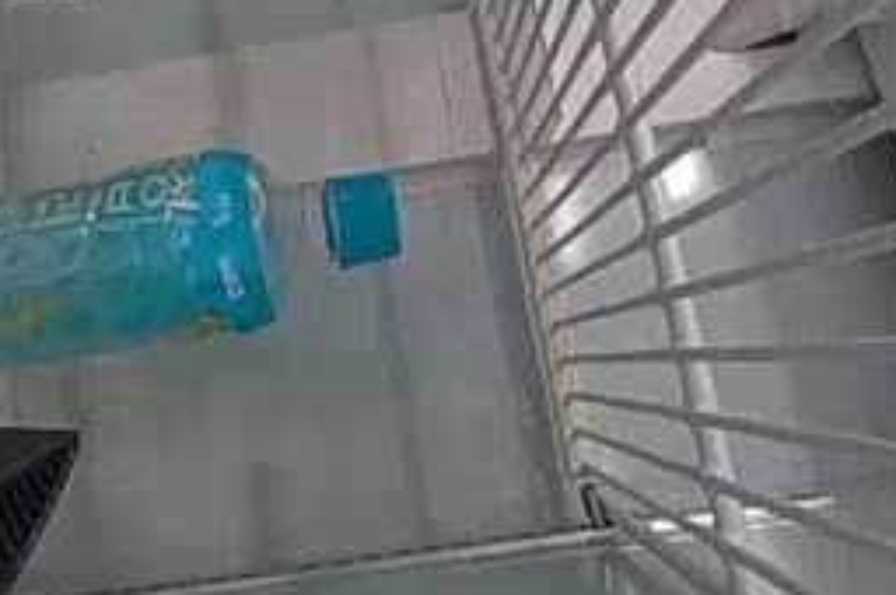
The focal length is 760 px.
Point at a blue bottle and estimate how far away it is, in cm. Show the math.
Pixel: (71, 271)
Edges: (23, 198), (49, 357)
Span in pixels = √((49 − 23)² + (357 − 198)²) = 161 px
Real span ≈ 5.2 cm
Depth = focal length × real span ÷ span in pixels = 760 × 5.2 ÷ 161 = 24.5 cm
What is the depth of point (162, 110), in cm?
42.2
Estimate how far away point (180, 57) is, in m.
0.438
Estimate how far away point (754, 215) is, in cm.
40.0
